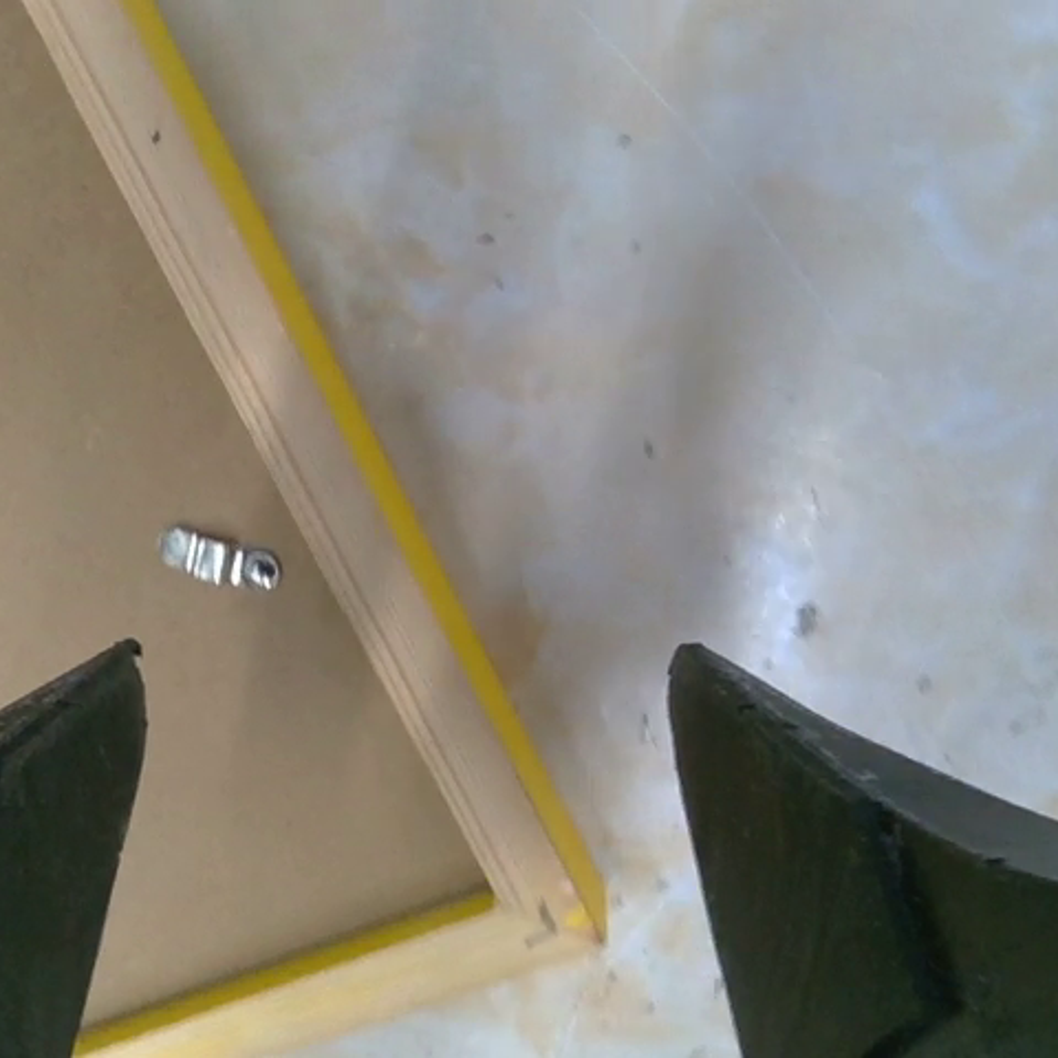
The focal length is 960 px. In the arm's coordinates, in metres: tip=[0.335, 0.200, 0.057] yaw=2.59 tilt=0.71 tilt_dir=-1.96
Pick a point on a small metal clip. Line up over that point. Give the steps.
Small metal clip: pixel (228, 563)
Where the gripper would land: (434, 613)
Error right in the picture ≈ -0.042 m
Error up in the picture ≈ 0.008 m
Picture right, in the arm's axes = (cos(yaw), sin(yaw)) = (cos(2.59), sin(2.59)) = (-0.852, 0.524)
Picture up, in the arm's axes = (-sin(yaw), cos(yaw)) = (-0.524, -0.852)
Move = error right · picture right + error up · picture up = -0.042 · (-0.852, 0.524) + 0.008 · (-0.524, -0.852) = (0.032, -0.029) m
Goal = tip + move = (0.335, 0.200) + (0.032, -0.029) = (0.367, 0.171) m
Length of the move = √(0.032² + (-0.029)²) = 0.043 m
Lined up before the move (within 0.02 m)? 0.043 ≥ 0.02, so no
